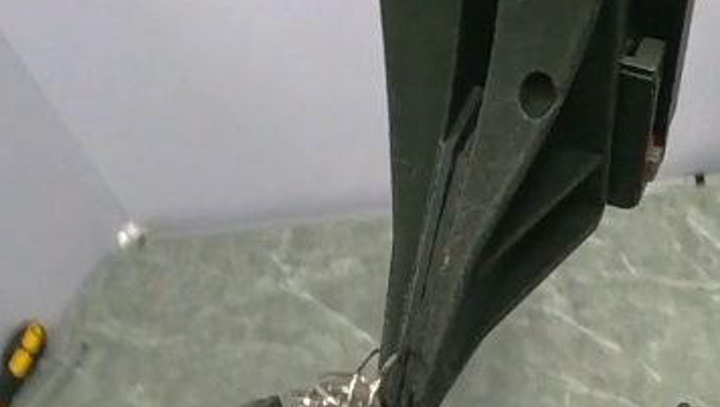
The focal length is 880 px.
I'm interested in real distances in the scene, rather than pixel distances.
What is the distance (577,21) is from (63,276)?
33.52 inches

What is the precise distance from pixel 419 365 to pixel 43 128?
827 mm

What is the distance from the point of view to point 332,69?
0.848 metres

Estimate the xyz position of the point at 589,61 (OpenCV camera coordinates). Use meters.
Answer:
(0.052, -0.032, 0.196)

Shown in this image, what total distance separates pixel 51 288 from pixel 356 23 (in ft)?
1.337

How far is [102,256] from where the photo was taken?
0.996 m

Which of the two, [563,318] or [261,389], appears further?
[261,389]

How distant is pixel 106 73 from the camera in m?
0.923

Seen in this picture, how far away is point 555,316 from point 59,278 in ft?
1.707

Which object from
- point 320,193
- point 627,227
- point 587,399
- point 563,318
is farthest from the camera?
point 320,193

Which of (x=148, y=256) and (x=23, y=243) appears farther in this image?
(x=148, y=256)

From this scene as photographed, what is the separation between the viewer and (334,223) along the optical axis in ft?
2.930

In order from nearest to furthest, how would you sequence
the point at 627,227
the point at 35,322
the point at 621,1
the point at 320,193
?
1. the point at 621,1
2. the point at 627,227
3. the point at 35,322
4. the point at 320,193

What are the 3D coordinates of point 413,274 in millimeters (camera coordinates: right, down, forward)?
(12, 16, 197)

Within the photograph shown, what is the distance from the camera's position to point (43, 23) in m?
0.906

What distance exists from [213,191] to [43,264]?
0.596 ft

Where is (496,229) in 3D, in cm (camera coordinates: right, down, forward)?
(3.2, 0.6, 20.0)

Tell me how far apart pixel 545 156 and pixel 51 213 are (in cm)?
80.9

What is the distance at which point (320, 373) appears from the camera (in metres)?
0.728

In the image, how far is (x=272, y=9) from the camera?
829 millimetres

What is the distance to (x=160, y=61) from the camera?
2.946 ft

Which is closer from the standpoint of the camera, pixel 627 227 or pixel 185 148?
pixel 627 227

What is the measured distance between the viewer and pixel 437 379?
0.654 feet
